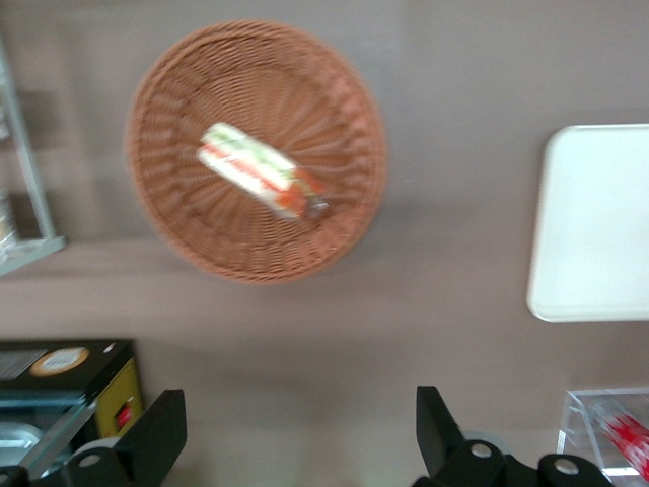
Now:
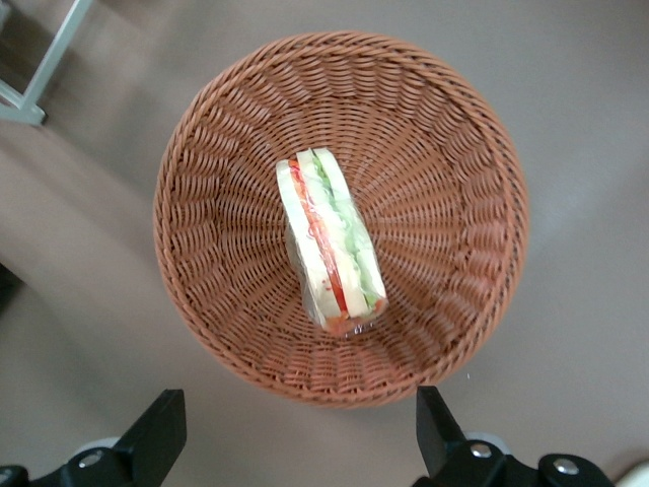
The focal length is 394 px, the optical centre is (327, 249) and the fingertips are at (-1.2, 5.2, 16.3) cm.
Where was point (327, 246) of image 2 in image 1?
[251, 169]
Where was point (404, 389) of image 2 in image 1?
[367, 214]
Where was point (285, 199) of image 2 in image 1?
[215, 166]
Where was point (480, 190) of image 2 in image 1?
[316, 70]
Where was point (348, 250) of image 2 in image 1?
[261, 161]
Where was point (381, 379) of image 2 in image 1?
[353, 220]
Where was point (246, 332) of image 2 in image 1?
[265, 258]
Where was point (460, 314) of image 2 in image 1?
[364, 148]
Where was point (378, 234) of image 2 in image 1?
[288, 144]
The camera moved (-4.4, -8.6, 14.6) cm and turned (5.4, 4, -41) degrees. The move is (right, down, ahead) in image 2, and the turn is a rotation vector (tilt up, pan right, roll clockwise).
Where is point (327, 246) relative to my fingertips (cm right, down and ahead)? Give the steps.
Match in image 1: (251, 169)
Lens distortion: small
Corrected for the turn = (251, 169) rotated by (-5.4, -4, 41) degrees = (284, 164)
Disparity in y = 164 - 246 = -82 px
Pixels from centre = 164 - 249 = -85 px
Depth = (focal length · move down - pixels from centre · move ahead) / disparity = (394 · (-8.6) - (-85) · 14.6) / (-82) = (-3388.4 - (-1241)) / (-82) = -2147.4 / (-82) = 26.2 cm
Right of the camera = (x - centre x) · depth / focal length = (327 - 327) · 26.2 / 394 = 0.0 cm
Down from the camera = (y - centre y) · depth / focal length = (246 - 249) · 26.2 / 394 = -0.2 cm
From the fingertips = (right, down, depth) - fingertips = (0.0, -0.2, 26.2) - (-1.2, 5.2, 16.3) = (1.2, -5.4, 9.9) cm
Would the fingertips close on that exact spot? no
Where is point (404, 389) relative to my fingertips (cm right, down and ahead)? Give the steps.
Match in image 1: (367, 214)
Lens distortion: small
Corrected for the turn = (367, 214) rotated by (-5.4, -4, 41) degrees = (342, 273)
Disparity in y = 273 - 389 = -116 px
Pixels from centre = 273 - 249 = 24 px
Depth = (focal length · move down - pixels from centre · move ahead) / disparity = (394 · (-8.6) - 24 · 14.6) / (-116) = (-3388.4 - 350.4) / (-116) = -3738.8 / (-116) = 32.2 cm
Right of the camera = (x - centre x) · depth / focal length = (404 - 327) · 32.2 / 394 = 6.3 cm
Down from the camera = (y - centre y) · depth / focal length = (389 - 249) · 32.2 / 394 = 11.4 cm
From the fingertips = (right, down, depth) - fingertips = (6.3, 11.4, 32.2) - (-1.2, 5.2, 16.3) = (7.5, 6.2, 15.9) cm
Would the fingertips close on that exact spot? no
